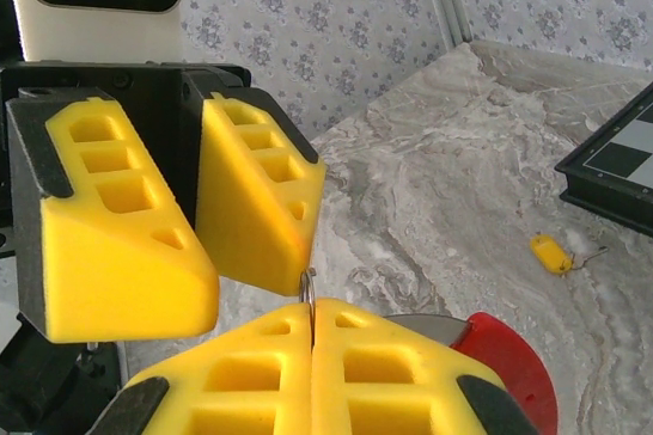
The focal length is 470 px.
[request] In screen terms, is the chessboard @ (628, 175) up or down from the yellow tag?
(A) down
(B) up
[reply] B
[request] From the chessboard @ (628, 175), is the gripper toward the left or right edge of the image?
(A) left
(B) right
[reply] A
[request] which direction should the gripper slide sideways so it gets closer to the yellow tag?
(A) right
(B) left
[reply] A
